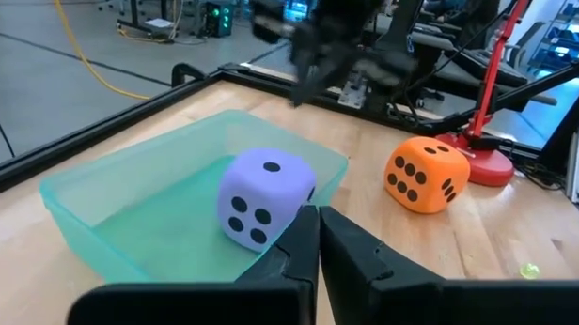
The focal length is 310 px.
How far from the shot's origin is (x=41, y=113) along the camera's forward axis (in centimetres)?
199.7

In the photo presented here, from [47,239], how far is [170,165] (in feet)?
0.444

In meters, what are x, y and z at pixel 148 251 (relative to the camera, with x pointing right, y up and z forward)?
(-0.132, -0.083, 0.283)

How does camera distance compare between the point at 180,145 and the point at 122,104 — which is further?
the point at 122,104

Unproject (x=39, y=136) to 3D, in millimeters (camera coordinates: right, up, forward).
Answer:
(-1472, 153, 1775)

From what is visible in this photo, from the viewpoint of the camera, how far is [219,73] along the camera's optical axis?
0.702m

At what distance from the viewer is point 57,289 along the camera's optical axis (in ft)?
0.784

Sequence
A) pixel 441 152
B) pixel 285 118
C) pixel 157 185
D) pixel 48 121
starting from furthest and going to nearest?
1. pixel 48 121
2. pixel 285 118
3. pixel 441 152
4. pixel 157 185

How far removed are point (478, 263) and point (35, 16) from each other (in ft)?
17.308

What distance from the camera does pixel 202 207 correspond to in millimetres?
346

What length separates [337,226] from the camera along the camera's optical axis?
86 millimetres

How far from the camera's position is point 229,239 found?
313 mm

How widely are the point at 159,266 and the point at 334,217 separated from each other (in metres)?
0.233

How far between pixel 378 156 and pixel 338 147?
71 millimetres

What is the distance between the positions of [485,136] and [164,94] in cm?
59.4

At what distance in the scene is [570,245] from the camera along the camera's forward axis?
41.1cm

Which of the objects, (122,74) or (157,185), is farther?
(122,74)

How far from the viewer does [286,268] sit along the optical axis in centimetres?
6.3

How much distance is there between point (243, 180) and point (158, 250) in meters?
0.109

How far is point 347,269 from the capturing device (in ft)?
0.231

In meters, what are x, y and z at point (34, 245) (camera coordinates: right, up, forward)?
(-0.227, -0.074, 0.268)

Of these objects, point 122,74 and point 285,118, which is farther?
point 122,74

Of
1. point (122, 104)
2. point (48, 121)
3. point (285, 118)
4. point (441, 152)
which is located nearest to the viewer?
point (441, 152)
